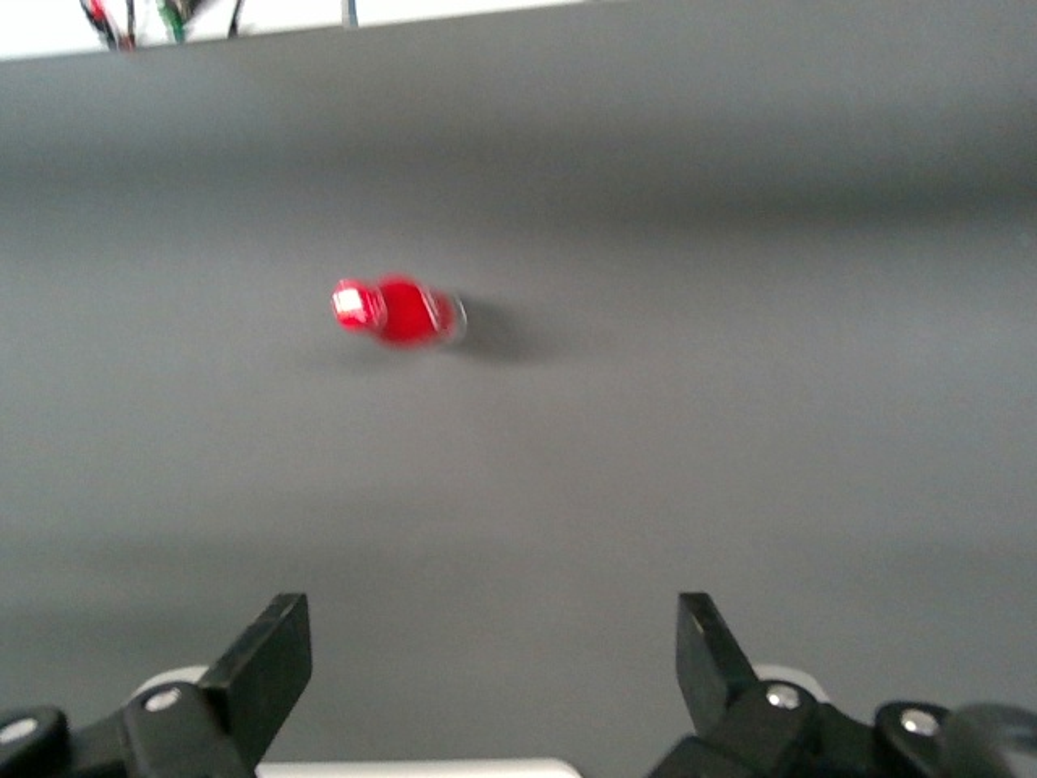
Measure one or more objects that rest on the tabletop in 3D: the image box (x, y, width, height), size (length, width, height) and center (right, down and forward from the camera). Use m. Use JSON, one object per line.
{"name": "red bottle", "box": [332, 276, 135, 72], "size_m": [0.050, 0.048, 0.171], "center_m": [-0.082, -0.056, 0.482]}

